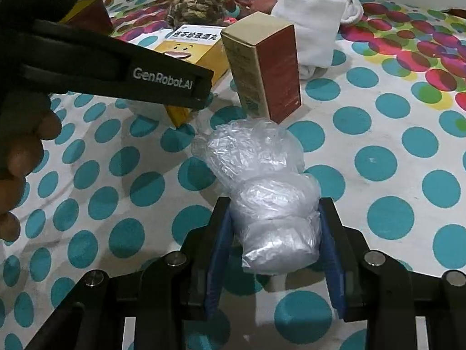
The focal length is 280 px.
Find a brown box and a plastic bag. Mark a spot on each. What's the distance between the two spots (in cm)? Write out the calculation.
Brown box: at (258, 43), depth ≈ 12.8 cm
Plastic bag: at (256, 159), depth ≈ 11.3 cm
Difference across the image ≈ 5.3 cm
Depth difference = 12.8 − 11.3 = 1.5 cm
Distance = √(difference across the image² + depth difference²) = √(5.3² + 1.5²) = 5.5 cm
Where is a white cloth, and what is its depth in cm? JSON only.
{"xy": [322, 4], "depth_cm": 15.9}
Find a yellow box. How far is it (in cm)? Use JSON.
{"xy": [196, 43], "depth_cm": 19.4}
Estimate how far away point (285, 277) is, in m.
0.11
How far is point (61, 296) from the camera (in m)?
0.10
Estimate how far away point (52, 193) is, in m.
0.15
